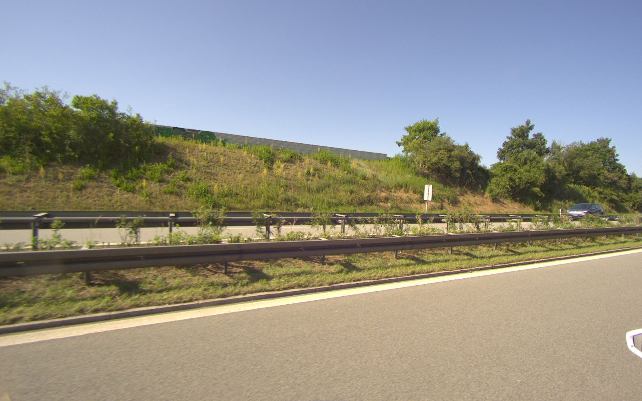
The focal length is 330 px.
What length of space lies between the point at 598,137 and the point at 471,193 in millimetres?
63764

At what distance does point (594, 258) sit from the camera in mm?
9675

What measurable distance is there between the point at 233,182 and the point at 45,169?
10.9 m

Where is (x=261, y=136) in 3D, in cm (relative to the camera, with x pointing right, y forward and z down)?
(-595, 3147, -612)

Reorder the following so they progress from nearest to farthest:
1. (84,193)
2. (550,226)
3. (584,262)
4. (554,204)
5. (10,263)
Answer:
(10,263)
(584,262)
(550,226)
(84,193)
(554,204)

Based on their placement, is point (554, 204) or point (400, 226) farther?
point (554, 204)

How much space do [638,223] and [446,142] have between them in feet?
87.7

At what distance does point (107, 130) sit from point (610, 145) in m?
97.7

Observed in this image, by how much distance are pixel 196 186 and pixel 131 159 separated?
4.76 m

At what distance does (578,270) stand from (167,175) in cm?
2245

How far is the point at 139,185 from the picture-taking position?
68.1 feet

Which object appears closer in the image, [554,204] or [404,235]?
[404,235]

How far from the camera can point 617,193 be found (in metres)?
67.9

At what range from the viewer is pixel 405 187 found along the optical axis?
110 feet

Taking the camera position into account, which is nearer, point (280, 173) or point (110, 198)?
point (110, 198)

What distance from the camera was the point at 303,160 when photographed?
2940 cm

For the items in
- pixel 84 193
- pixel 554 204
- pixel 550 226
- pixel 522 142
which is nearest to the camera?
pixel 550 226

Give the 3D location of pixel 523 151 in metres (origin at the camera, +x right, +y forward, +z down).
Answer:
(31.23, 51.32, -7.76)

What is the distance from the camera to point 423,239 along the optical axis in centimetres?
790

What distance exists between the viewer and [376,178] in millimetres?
32421

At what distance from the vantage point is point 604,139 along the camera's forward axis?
79.0m

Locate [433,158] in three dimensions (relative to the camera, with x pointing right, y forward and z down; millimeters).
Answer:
(12642, 37768, -4932)

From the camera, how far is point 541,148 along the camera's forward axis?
55430 millimetres
